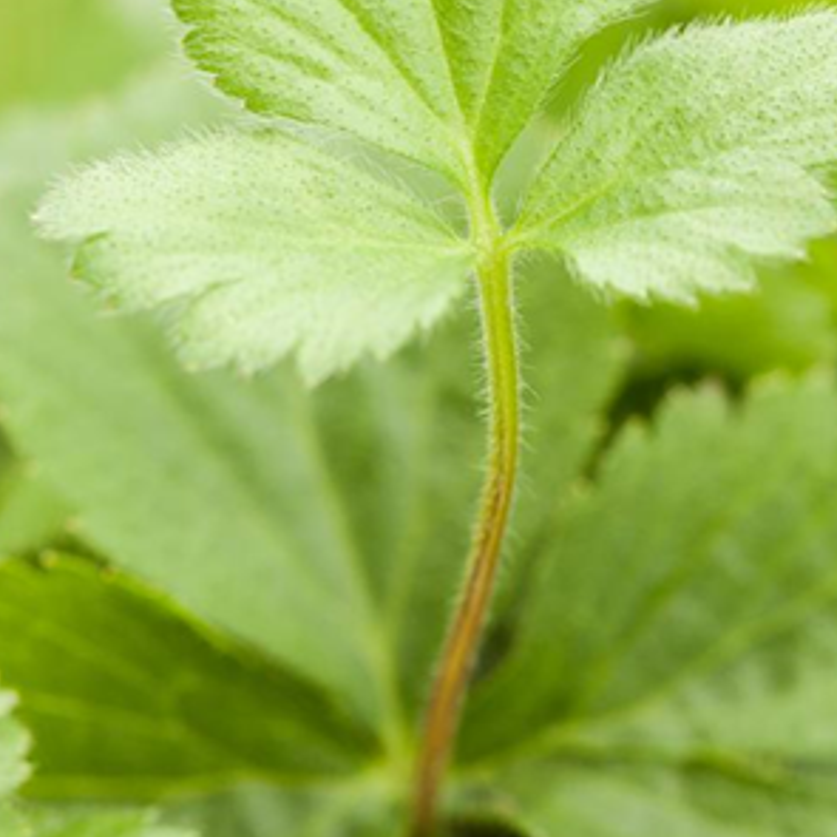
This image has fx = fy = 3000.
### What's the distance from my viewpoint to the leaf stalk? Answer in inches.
7.8

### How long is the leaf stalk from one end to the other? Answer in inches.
1.7

